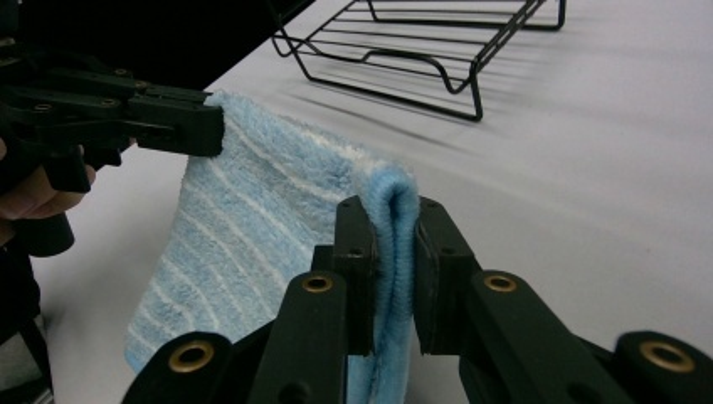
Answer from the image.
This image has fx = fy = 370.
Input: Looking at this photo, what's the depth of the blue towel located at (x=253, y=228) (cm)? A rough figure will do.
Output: Close to 16 cm.
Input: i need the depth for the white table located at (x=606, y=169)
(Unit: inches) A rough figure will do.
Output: The camera is 7 in from the white table located at (x=606, y=169).
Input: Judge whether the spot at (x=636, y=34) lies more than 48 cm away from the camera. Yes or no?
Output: no
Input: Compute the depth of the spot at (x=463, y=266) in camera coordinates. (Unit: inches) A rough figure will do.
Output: Depth: 3 in.
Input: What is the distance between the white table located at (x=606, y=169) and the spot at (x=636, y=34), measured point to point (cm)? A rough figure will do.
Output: That's roughly 12 cm.
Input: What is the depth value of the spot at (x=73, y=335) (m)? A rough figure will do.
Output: 0.25 m.
